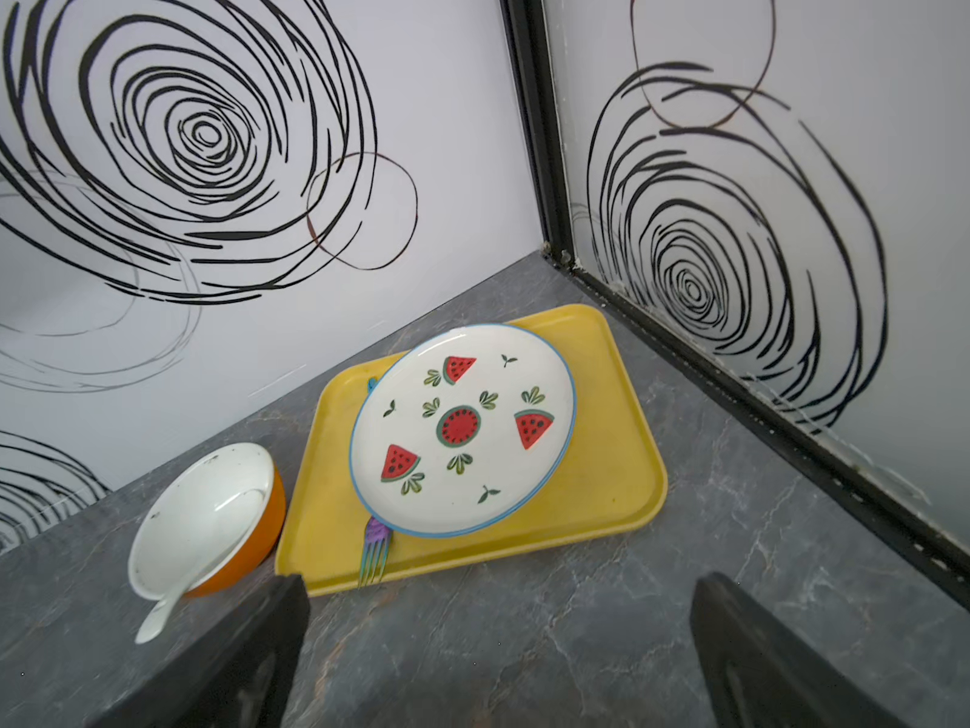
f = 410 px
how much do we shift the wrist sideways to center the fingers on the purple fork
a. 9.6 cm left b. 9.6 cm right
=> a
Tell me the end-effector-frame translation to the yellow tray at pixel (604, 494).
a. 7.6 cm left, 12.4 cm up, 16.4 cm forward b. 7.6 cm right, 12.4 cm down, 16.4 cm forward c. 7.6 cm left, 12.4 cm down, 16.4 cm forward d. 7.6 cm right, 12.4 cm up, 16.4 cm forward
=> b
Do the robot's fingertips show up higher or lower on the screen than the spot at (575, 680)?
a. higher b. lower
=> a
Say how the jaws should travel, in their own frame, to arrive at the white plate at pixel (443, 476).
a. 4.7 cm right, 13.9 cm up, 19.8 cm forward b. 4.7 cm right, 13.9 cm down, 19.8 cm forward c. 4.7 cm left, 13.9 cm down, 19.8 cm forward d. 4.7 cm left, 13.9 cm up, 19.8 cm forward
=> c
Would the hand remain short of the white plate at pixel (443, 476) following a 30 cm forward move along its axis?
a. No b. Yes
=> a
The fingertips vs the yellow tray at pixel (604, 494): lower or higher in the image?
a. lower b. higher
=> a
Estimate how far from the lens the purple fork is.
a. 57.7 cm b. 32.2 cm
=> b
